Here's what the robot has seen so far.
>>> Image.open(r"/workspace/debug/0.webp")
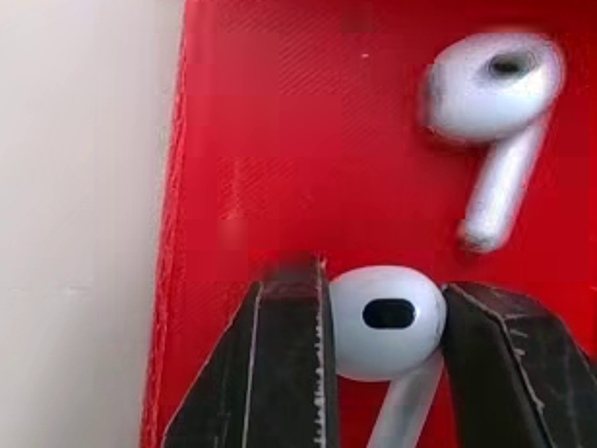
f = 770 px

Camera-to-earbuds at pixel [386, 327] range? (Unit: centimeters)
9.3 cm

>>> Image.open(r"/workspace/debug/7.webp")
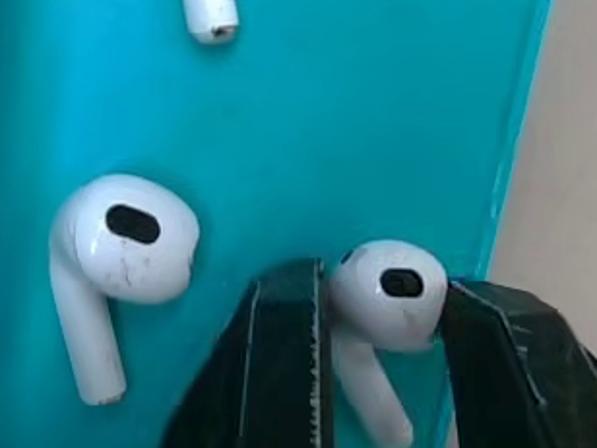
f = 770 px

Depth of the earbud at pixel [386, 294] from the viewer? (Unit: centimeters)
9.4 cm

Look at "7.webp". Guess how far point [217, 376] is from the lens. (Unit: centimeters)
7.3 cm

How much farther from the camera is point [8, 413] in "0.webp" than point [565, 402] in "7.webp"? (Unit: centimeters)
4.5 cm

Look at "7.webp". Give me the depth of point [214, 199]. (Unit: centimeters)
9.8 cm

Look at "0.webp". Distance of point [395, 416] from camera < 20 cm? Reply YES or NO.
YES

